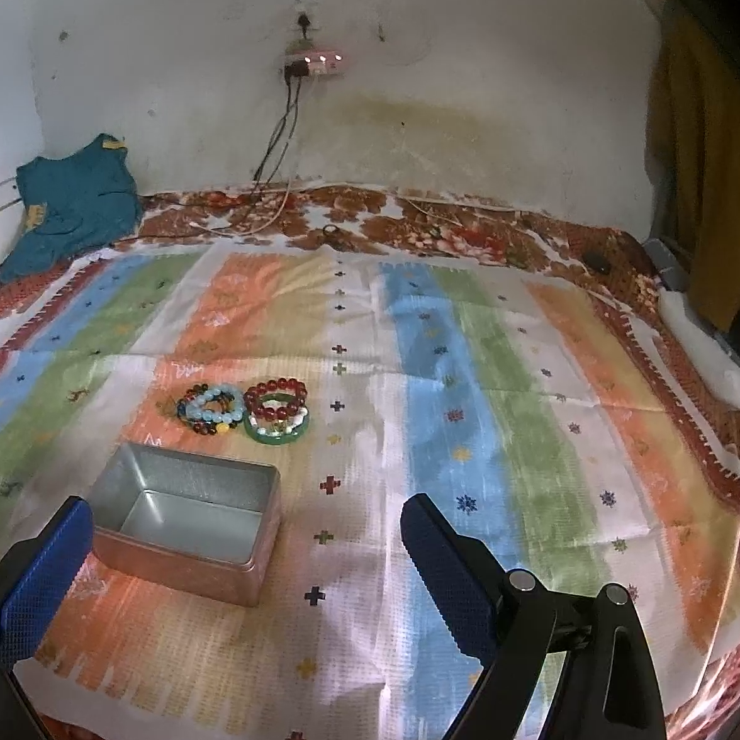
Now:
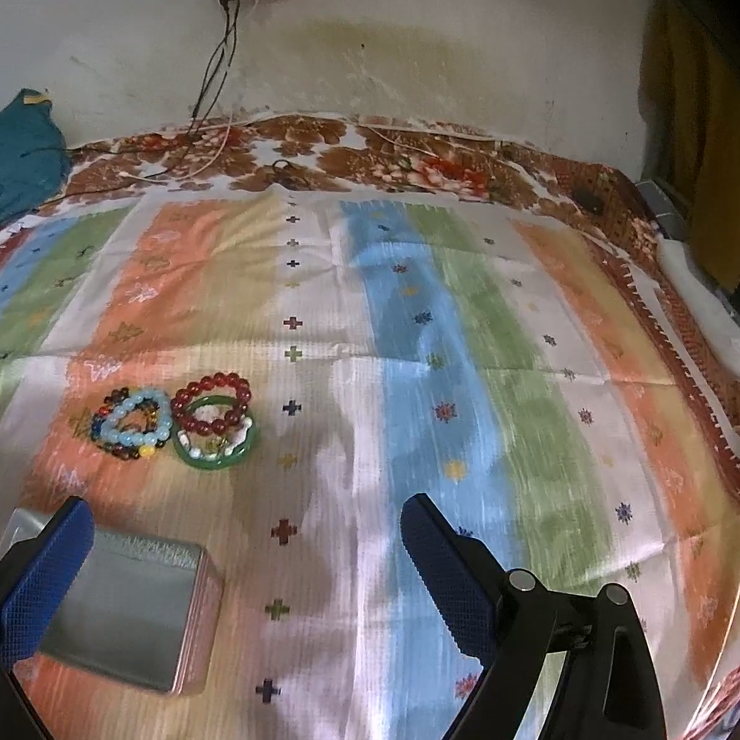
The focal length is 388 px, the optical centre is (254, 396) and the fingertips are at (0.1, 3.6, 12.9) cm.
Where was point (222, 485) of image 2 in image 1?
[282, 454]
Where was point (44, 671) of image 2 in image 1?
[113, 587]
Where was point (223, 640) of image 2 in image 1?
[278, 560]
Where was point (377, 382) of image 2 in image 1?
[402, 392]
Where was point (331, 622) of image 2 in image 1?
[365, 546]
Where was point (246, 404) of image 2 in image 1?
[303, 399]
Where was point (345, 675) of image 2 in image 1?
[376, 588]
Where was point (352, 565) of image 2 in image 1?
[382, 510]
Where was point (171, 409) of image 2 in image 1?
[244, 400]
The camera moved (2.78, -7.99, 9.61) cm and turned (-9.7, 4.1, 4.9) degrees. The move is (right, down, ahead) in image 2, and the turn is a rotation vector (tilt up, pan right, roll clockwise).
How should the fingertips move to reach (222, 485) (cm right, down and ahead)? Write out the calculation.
Same point in image 1: (282, 454)
Lens distortion: small
Without the rotation = (282, 454) rotated by (9.7, -4.1, -4.9) degrees = (256, 386)
Shift in y = 386 - 485 = -99 px
Pixels from centre = 386 - 396 = -10 px
Depth = (focal length × move down - pixels from centre × move ahead) / shift = (388 × (-7.99) - (-10) × 9.61) / (-99) = (-3100.12 - (-96.1)) / (-99) = -3004.02 / (-99) = 30.3 cm
Right of the camera = (x - centre x) × depth / focal length = (222 - 254) × 30.3 / 388 = -2.5 cm
Down from the camera = (y - centre y) × depth / focal length = (485 - 396) × 30.3 / 388 = 7.0 cm
From the fingertips = (right, down, depth) - fingertips = (-2.5, 7.0, 30.3) - (0.1, 3.6, 12.9) = (-2.6, 3.4, 17.4) cm
Would closing now pinch that exact spot? no
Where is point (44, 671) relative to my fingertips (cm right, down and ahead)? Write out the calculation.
Same point in image 1: (113, 587)
Lens distortion: too large to triangulate
Depth by eye ≈ 19.8 cm
Right of the camera ≈ -15.3 cm
Down from the camera ≈ 20.0 cm
From the fingertips = (right, down, depth) - fingertips = (-15.3, 20.0, 19.8) - (0.1, 3.6, 12.9) = (-15.4, 16.4, 6.9) cm
Would closing now pinch that exact spot? no
